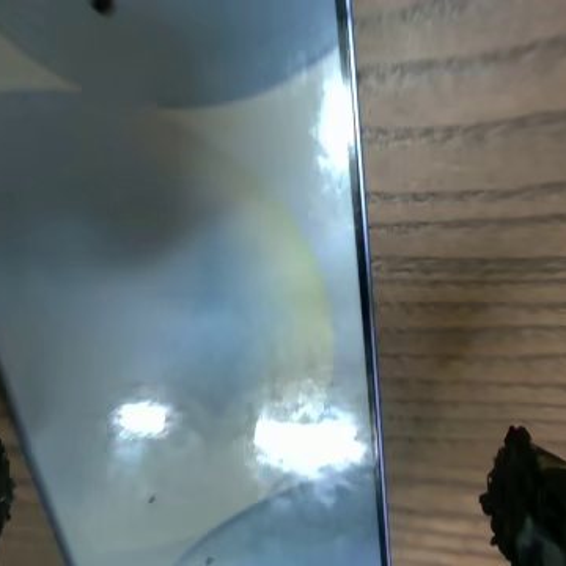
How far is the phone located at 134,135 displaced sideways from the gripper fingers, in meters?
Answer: Looks like 0.020 meters left.
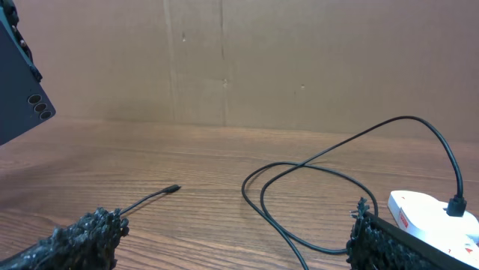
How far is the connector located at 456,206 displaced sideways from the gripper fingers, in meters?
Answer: Looks like 0.236 meters right.
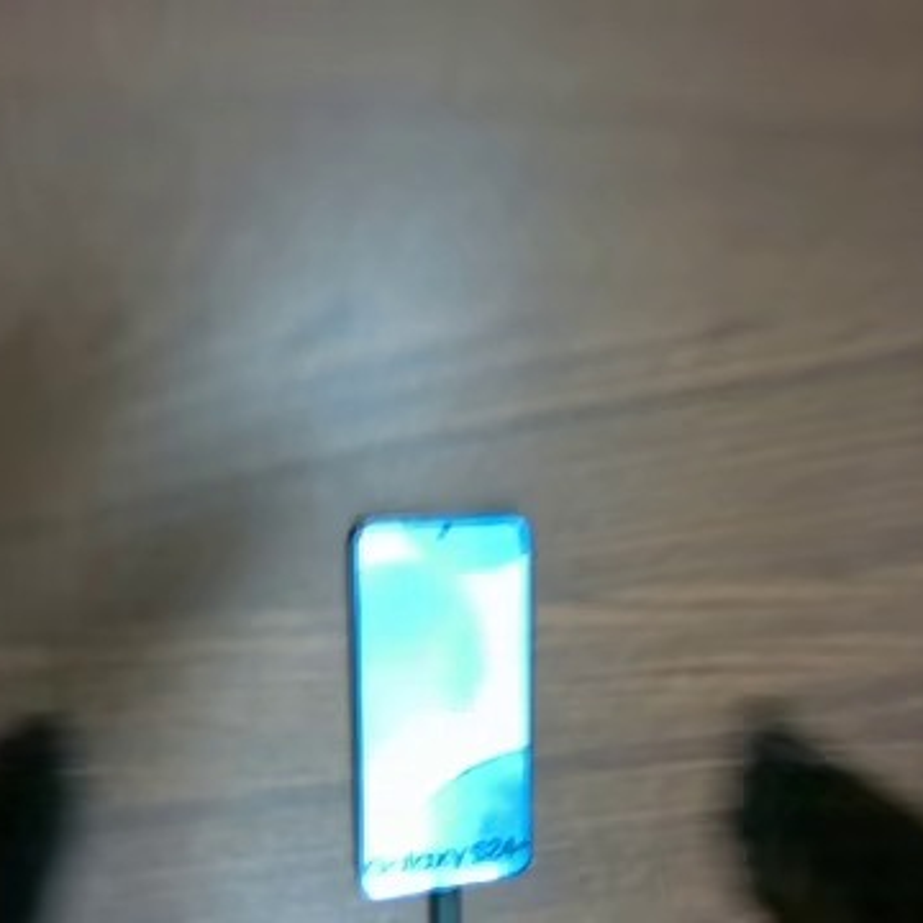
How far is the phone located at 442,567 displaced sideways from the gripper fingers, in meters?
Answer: Looks like 0.010 meters right.
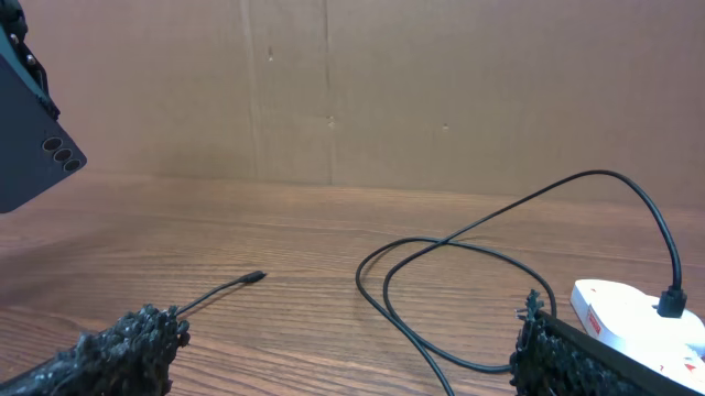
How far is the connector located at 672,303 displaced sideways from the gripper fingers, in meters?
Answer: Looks like 0.236 meters right.
